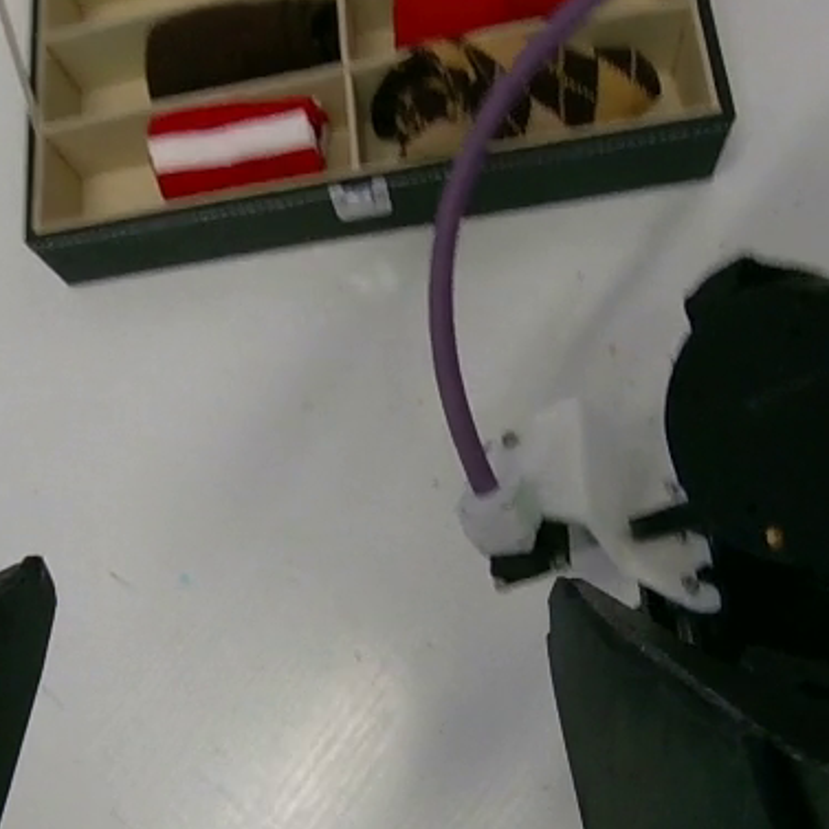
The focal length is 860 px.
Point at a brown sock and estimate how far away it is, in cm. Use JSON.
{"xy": [216, 47], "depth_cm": 42.5}
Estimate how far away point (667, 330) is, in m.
0.401
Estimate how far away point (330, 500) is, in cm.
41.4
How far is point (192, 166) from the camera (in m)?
0.417
